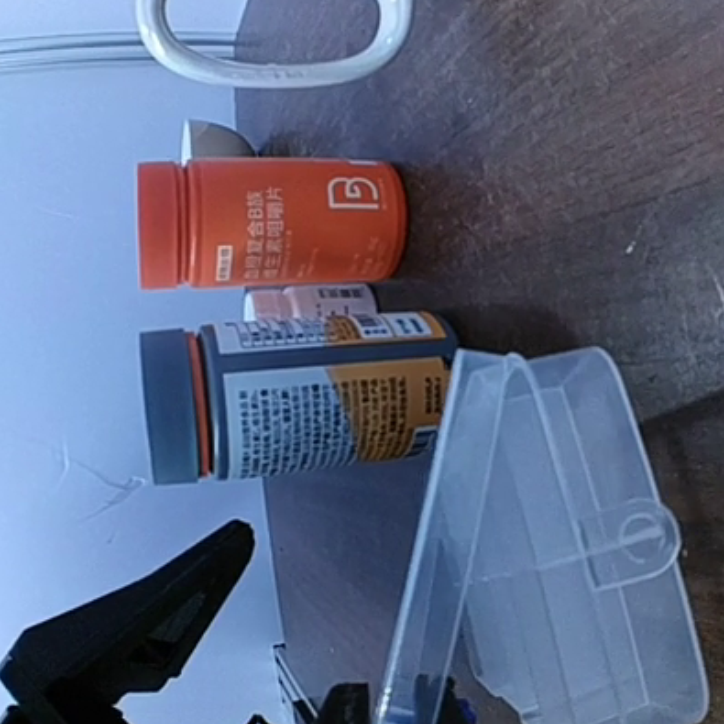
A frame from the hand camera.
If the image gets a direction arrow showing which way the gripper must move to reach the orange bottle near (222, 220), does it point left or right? left
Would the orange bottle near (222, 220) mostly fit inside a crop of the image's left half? yes
